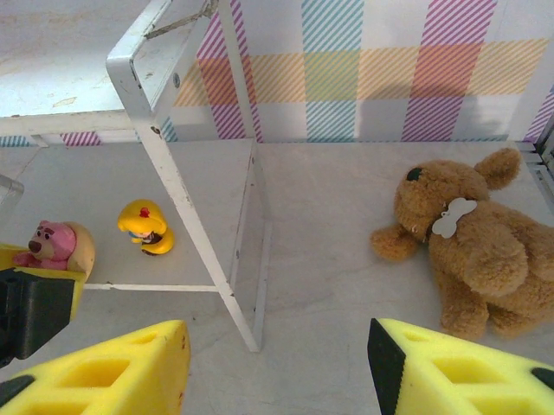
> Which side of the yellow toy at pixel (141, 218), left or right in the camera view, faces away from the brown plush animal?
left
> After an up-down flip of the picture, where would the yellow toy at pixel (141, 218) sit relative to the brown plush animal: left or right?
left
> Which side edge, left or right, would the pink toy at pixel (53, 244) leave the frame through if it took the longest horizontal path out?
right
